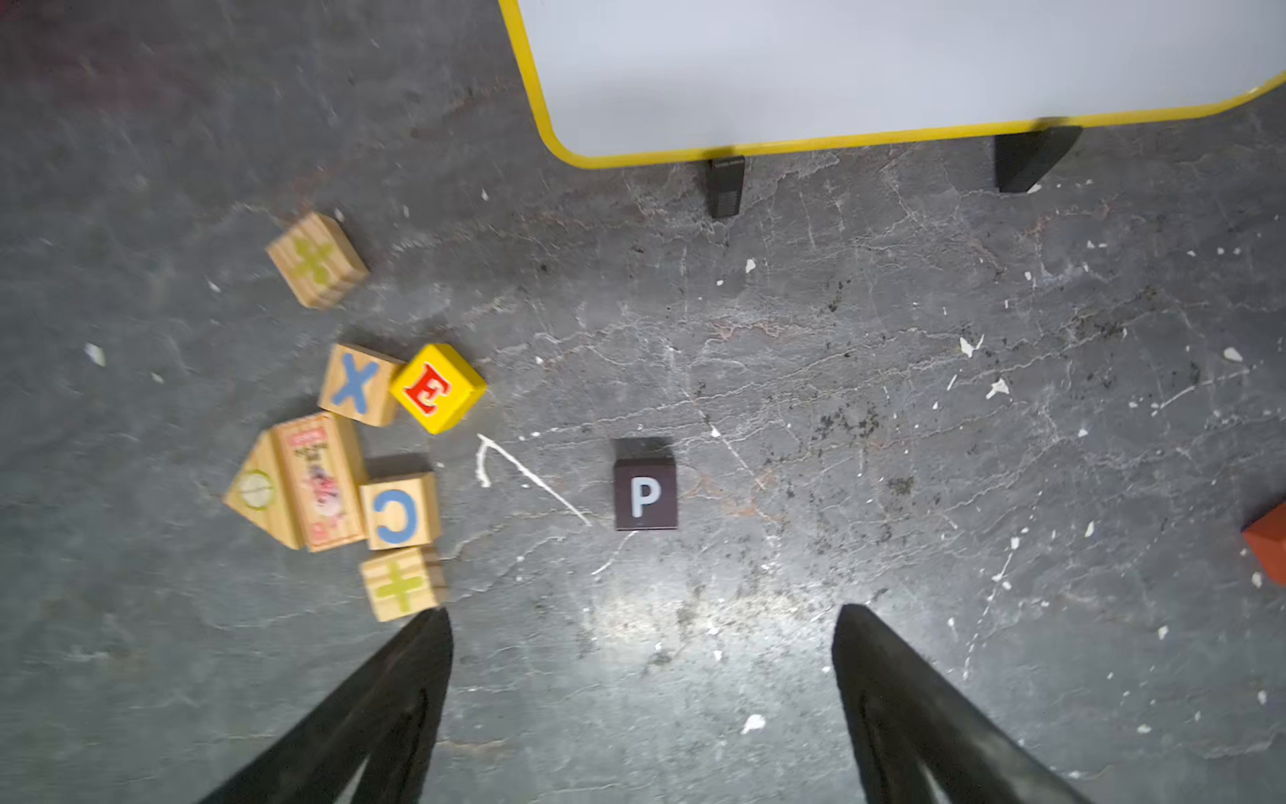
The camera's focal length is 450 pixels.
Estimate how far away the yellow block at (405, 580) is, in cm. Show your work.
Physical size ≈ 3.5 cm
Edge pixels: (367, 592), (440, 570)
Apparent size = √((440 - 367)² + (592 - 570)²) = 76 px
Distance from the camera = focal length · physical size / apparent size = 450 · 3.5 / 76 = 20.7 cm
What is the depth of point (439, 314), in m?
0.223
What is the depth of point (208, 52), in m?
0.218
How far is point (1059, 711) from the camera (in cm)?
22.7
